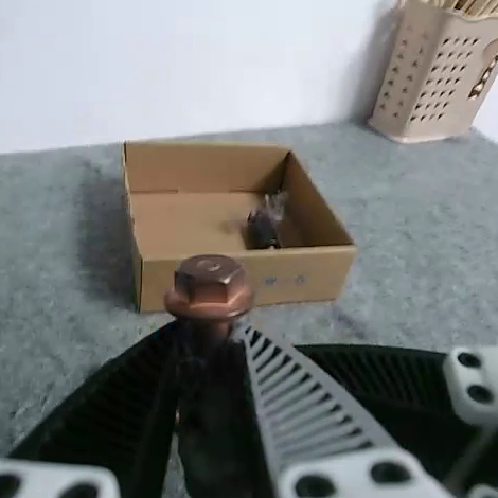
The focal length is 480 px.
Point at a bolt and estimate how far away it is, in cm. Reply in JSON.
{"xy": [208, 289], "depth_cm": 10.6}
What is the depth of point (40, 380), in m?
0.274
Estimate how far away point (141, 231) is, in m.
0.391
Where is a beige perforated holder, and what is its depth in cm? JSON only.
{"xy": [444, 69], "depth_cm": 55.4}
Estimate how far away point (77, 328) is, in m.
0.307
